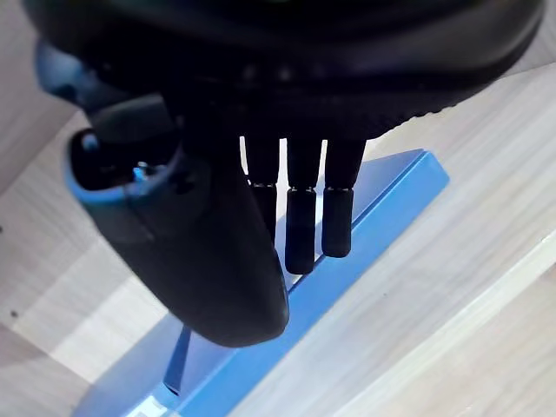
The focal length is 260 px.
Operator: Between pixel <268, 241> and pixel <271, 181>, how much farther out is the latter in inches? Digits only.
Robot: 2.4
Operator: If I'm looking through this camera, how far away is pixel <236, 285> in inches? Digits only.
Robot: 2.7
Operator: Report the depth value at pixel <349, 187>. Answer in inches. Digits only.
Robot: 5.3
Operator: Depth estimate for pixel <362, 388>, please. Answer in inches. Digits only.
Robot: 6.5
